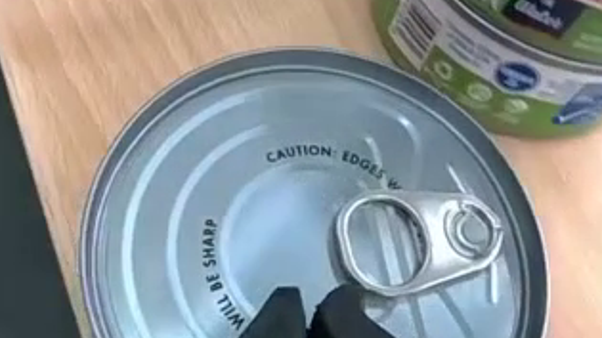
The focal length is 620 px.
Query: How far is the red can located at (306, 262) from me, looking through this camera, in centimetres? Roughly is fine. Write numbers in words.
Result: eleven centimetres
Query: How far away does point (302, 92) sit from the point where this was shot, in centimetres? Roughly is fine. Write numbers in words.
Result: thirteen centimetres
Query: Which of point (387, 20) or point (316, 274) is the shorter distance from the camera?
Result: point (316, 274)
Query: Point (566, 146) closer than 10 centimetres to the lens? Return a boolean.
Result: false
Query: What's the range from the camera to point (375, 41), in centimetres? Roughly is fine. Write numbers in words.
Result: seventeen centimetres
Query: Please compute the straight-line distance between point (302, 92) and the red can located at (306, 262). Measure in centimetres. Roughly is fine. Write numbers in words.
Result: three centimetres
